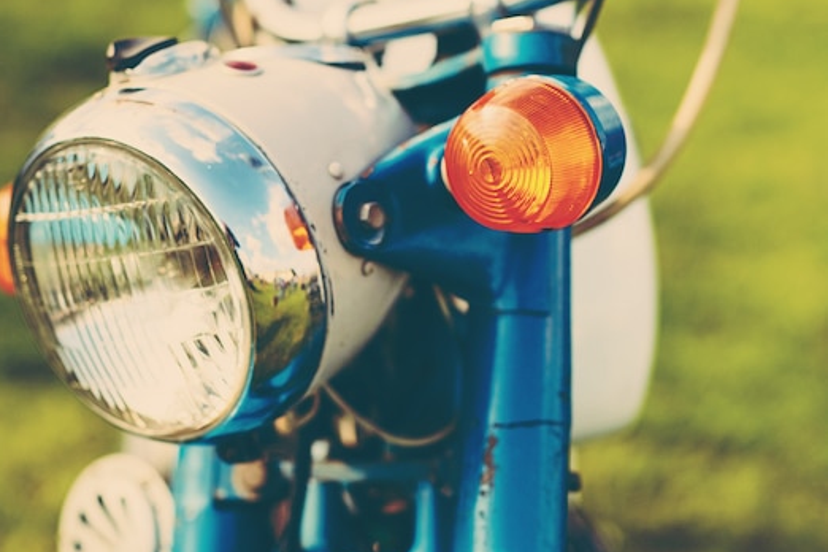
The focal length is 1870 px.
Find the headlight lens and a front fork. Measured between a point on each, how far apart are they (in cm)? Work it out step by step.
Headlight lens: pixel (134, 289), depth ≈ 91.9 cm
Front fork: pixel (490, 454), depth ≈ 92.5 cm
Offset across the image ≈ 19.4 cm
Depth offset = 92.5 − 91.9 = 0.6 cm
Total distance = √(offset across the image² + depth offset²) = √(19.4² + 0.6²) = 19.4 cm
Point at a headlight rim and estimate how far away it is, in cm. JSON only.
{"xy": [230, 219], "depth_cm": 86.1}
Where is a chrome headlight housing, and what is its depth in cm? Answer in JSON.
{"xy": [200, 243], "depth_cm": 88.2}
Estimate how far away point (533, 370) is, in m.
0.928
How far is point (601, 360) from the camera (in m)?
1.226
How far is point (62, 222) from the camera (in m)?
0.931
